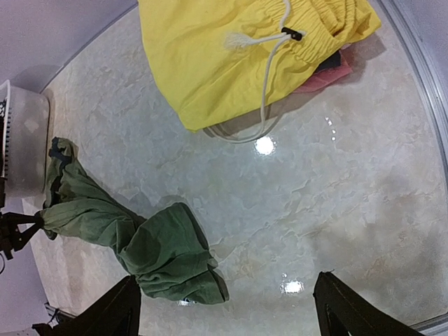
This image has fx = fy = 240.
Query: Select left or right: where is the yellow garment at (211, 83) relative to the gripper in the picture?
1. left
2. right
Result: 1
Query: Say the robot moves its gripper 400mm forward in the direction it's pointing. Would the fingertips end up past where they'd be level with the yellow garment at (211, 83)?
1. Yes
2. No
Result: 1
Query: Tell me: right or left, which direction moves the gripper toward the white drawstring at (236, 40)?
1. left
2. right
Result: 2
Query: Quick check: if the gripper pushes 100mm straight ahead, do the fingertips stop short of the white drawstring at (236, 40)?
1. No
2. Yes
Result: 2
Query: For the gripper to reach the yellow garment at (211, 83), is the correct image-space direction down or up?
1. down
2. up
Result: 2
